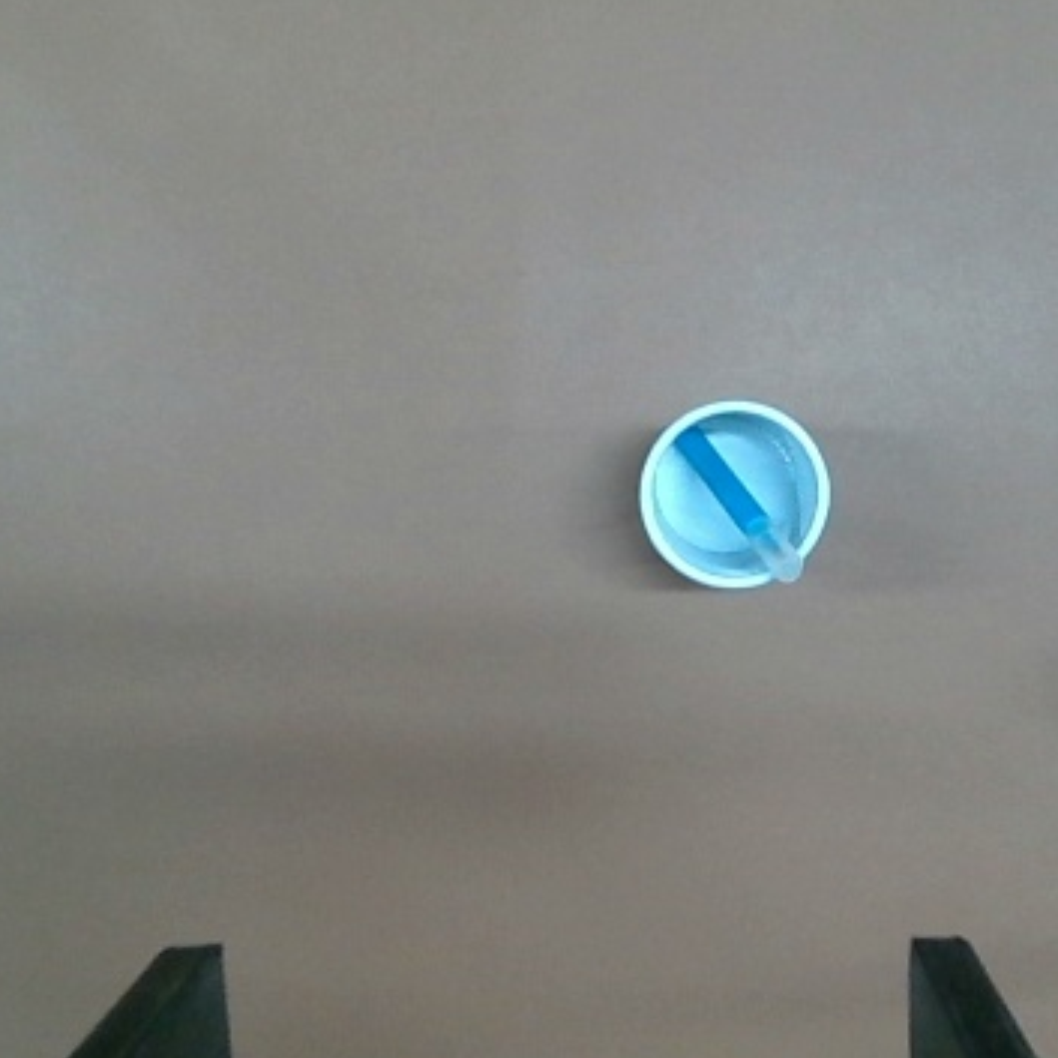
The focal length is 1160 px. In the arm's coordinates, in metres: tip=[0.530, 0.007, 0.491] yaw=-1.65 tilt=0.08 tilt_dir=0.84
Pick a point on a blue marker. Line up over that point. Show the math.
Blue marker: at (780, 546)
Going straight down, the gripper lands at: (673, 589)
Gap right in the picture ≈ 0.056 m
Gap up in the picture ≈ 0.030 m
Picture right, in the arm's axes = (cos(yaw), sin(yaw)) = (cos(-1.65), sin(-1.65)) = (-0.079, -0.997)
Picture up, in the arm's axes = (-sin(yaw), cos(yaw)) = (0.997, -0.079)
Move = gap right × picture right + gap up × picture up = 0.056 × (-0.079, -0.997) + 0.030 × (0.997, -0.079) = (0.025, -0.058) m
New position = tip + move = (0.530, 0.007) + (0.025, -0.058) = (0.555, -0.051) m
Length of the move = √(0.025² + (-0.058)²) = 0.063 m
Lined up before the move (within 0.02 m)? 0.063 ≥ 0.02, so no
